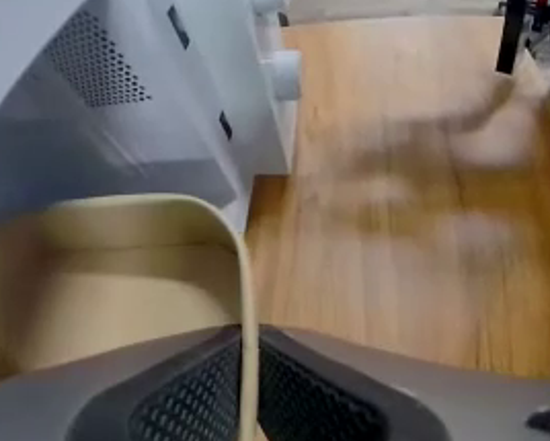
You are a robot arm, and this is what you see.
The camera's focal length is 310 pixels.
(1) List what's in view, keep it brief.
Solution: Beige container, white appliance-like unit with knobs, wood-grain surface, gripper pads
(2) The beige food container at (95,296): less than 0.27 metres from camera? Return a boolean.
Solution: True
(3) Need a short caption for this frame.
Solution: Gripper at the rim of a beige container
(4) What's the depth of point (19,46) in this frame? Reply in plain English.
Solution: Point (19,46) sits about 0.062 metres away.
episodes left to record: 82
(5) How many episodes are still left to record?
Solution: There are 82 episodes left to record.
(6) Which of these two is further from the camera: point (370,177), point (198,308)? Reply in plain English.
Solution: Point (370,177) is the more distant one.
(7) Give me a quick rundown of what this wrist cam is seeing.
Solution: The gripper's dark textured pads are at the bottom, with the rim of a beige open container between them. A white appliance-like unit with a perforated panel and round knobs is at upper left. The right side is a wood-grain surface, with some blurry shapes over it.
